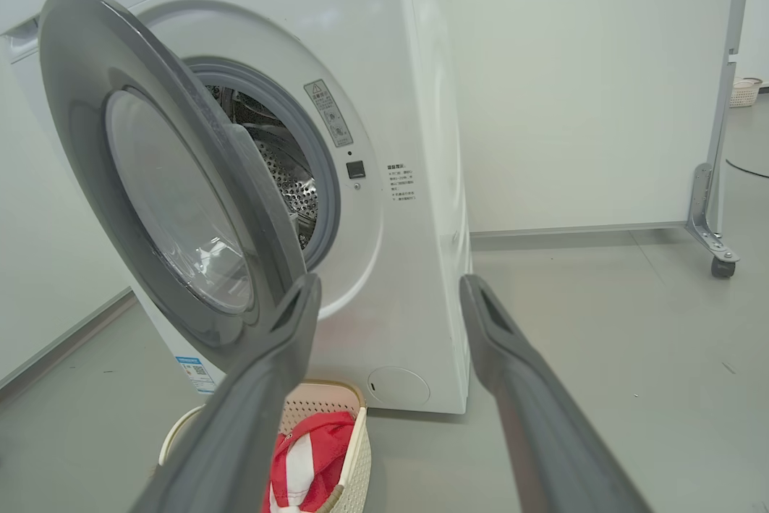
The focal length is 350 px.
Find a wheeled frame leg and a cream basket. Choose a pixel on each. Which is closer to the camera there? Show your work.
Wheeled frame leg: pixel (696, 224), depth: about 88.3 cm
Cream basket: pixel (320, 396), depth: about 60.0 cm
Compare the depths: 60.0 < 88.3
Answer: cream basket
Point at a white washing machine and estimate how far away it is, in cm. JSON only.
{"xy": [246, 110], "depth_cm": 44.9}
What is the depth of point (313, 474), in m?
0.481
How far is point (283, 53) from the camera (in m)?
0.381
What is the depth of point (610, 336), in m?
0.732
